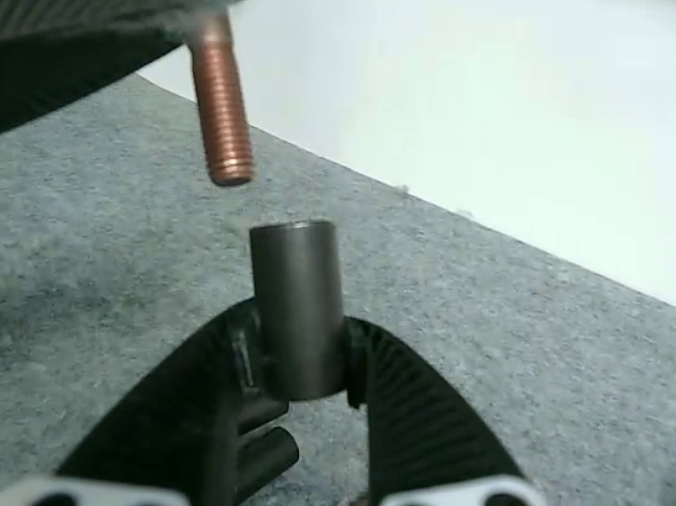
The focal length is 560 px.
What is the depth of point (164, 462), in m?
0.081
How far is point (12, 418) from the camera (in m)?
0.247
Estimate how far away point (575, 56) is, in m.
0.411
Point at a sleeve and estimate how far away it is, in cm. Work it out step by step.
Position in the image: (295, 283)
Edges: (291, 223), (309, 398)
Span in the image = √((309 - 291)² + (398 - 223)²) = 176 px
Physical span ≈ 3.8 cm
Depth = focal length · physical span / span in the image = 560 · 3.8 / 176 = 12.1 cm
